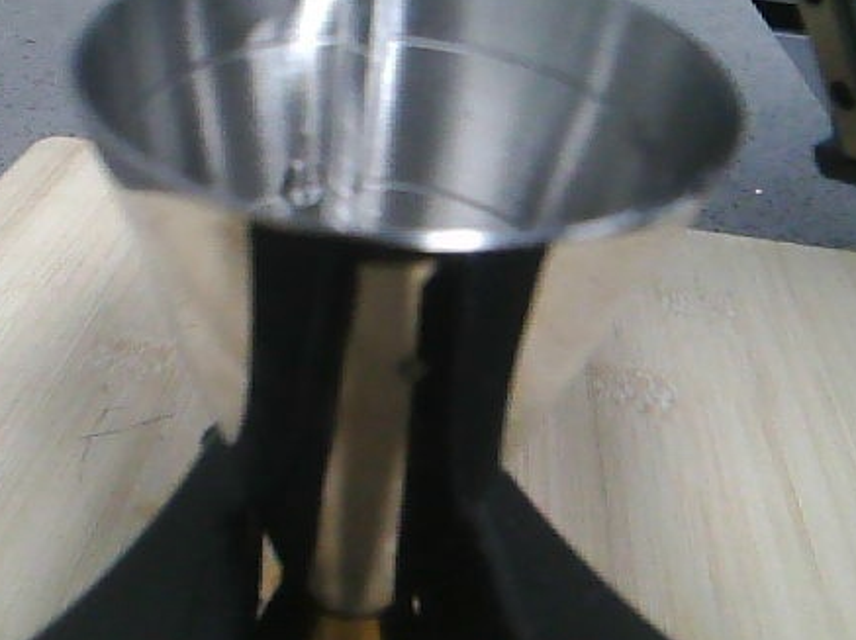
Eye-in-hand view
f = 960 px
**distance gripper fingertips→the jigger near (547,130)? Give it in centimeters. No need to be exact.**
6 centimetres

